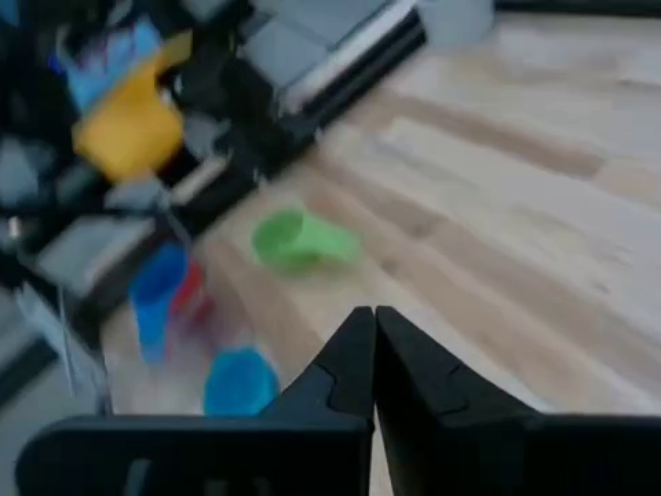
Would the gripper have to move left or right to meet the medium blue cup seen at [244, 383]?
Left

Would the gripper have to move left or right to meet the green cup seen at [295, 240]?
Left

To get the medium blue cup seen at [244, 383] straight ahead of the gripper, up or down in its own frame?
Down

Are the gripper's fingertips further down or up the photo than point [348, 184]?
Down

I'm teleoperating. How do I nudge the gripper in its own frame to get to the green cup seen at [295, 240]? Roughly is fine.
49 millimeters to the left, 97 millimeters down, 341 millimeters forward

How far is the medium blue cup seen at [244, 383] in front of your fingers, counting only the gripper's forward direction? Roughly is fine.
Roughly 247 millimeters

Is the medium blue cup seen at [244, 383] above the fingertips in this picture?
No

